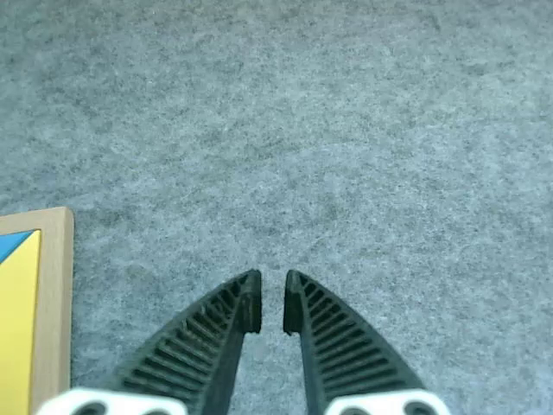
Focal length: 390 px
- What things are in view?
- Gripper fingers, grey felt-like surface, wooden frame, yellow piece, blue piece
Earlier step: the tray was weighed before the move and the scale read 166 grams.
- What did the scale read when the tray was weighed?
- The scale read 166 grams.
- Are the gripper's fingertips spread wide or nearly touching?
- Nearly touching
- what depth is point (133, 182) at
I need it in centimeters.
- 18.8 cm
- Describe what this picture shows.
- A black ribbed gripper is held over a grey felt-like surface, with the corner of a wooden-framed item with yellow and blue pieces at the left edge.
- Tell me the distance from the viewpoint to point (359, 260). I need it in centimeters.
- 17.3 cm
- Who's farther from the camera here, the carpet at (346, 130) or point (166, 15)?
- point (166, 15)
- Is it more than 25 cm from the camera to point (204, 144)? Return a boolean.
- false
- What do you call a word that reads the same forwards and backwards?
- A word that reads the same in both directions is called a palindrome.
